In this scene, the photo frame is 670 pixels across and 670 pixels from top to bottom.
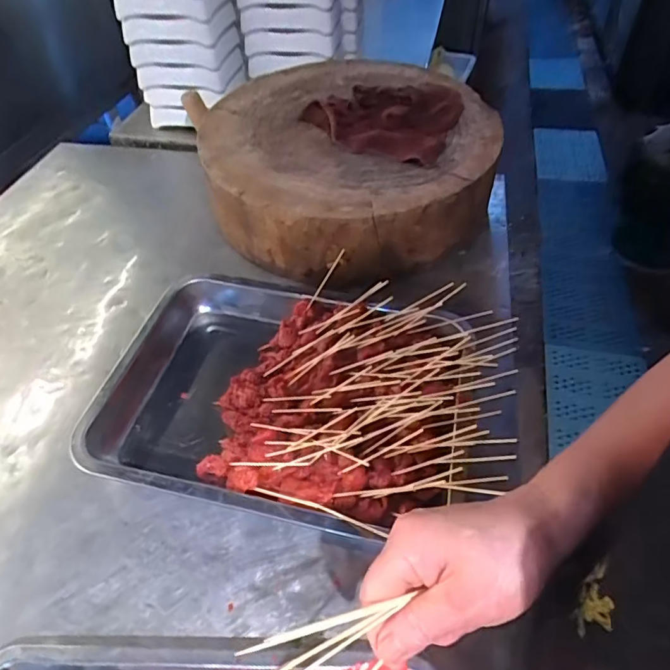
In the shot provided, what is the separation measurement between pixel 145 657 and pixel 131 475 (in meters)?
0.137

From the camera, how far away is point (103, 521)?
1.476 feet

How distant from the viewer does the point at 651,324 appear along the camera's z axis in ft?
4.847

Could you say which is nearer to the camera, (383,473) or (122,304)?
(383,473)

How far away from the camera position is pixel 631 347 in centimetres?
143.3

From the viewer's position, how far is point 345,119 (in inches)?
26.34

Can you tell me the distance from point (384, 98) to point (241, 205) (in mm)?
238

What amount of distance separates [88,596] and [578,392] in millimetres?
1309

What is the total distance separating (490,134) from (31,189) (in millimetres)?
685

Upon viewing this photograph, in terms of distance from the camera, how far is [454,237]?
0.637 meters

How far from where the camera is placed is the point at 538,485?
283 mm

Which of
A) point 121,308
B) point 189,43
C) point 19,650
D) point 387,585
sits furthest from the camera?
point 189,43

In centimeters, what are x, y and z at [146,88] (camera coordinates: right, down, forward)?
(-32.0, -41.8, 85.1)

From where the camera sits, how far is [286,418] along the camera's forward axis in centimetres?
48.5

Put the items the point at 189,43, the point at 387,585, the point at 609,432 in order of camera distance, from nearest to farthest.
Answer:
1. the point at 387,585
2. the point at 609,432
3. the point at 189,43

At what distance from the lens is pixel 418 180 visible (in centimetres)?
60.0

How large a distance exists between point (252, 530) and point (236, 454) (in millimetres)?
67

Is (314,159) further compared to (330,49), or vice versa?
(330,49)

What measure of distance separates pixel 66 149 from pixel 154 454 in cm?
65.7

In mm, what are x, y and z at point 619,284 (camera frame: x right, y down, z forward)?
(876, -157, 1547)

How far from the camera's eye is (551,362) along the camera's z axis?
1.446 meters

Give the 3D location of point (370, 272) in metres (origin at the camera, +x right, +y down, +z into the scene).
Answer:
(0.044, -0.079, 0.634)
